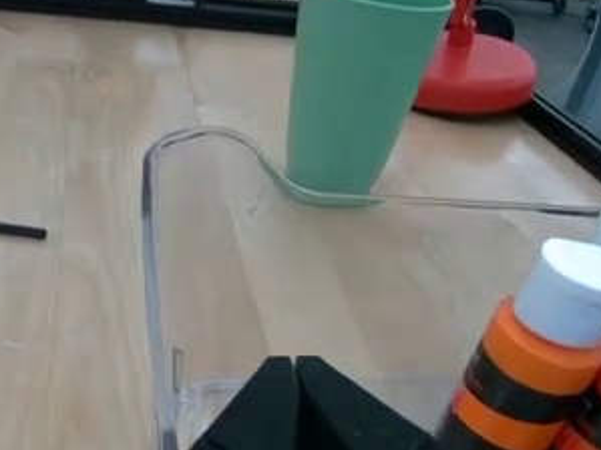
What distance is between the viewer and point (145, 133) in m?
0.451

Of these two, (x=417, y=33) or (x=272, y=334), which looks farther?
(x=417, y=33)

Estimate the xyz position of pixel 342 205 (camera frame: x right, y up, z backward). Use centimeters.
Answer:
(2.5, 1.1, -41.6)

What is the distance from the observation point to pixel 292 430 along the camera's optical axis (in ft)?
0.251

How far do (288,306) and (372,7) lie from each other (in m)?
0.159

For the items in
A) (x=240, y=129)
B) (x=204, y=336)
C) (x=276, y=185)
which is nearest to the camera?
(x=204, y=336)

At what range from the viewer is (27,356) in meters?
0.255

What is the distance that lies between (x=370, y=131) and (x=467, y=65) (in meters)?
0.229

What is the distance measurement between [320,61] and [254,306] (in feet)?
0.482

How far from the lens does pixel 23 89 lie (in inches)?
18.68

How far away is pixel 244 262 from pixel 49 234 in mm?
103

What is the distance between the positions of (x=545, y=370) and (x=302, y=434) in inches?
5.05

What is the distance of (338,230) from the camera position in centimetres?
38.9

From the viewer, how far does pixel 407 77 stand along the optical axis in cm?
37.6

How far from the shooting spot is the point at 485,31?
0.740 meters

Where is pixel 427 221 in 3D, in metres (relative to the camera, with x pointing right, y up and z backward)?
(0.077, 0.001, -0.419)

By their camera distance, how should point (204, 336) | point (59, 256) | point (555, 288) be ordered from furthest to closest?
point (59, 256) > point (204, 336) > point (555, 288)

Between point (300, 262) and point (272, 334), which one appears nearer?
point (272, 334)

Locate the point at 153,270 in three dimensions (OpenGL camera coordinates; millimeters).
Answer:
(-74, -23, -321)

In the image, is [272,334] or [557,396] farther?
[272,334]

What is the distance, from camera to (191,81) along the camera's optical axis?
0.548 m

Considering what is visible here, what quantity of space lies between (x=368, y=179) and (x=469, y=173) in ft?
0.349

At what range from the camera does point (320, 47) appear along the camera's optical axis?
1.211 feet
